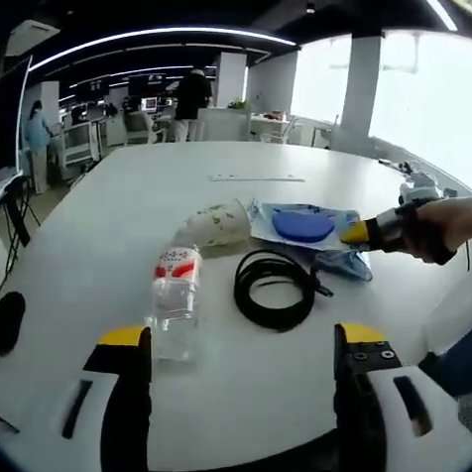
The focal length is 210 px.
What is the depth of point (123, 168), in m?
0.633
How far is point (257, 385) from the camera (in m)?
0.163
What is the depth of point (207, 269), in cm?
28.8
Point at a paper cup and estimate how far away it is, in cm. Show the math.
Position in the image: (217, 225)
Edges: (189, 232), (246, 218)
Size in the image = √((246 - 189)² + (232 - 218)²) = 59 px
Actual size ≈ 8.5 cm
Depth = focal length · actual size / size in the image = 210 · 8.5 / 59 = 30.3 cm
